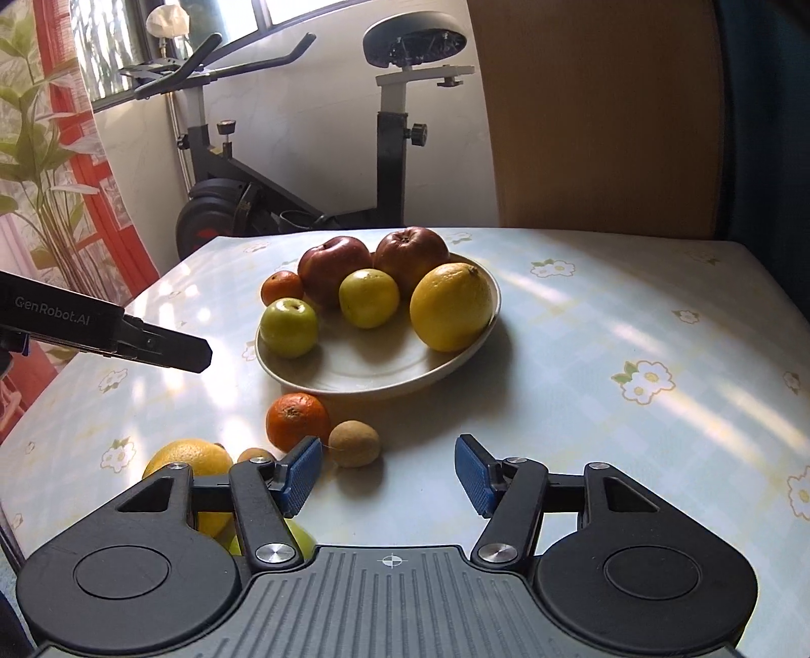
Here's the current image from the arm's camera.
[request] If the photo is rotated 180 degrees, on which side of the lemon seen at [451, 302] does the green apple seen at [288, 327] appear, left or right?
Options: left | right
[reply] right
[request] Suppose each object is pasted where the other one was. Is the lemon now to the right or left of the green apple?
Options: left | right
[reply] left
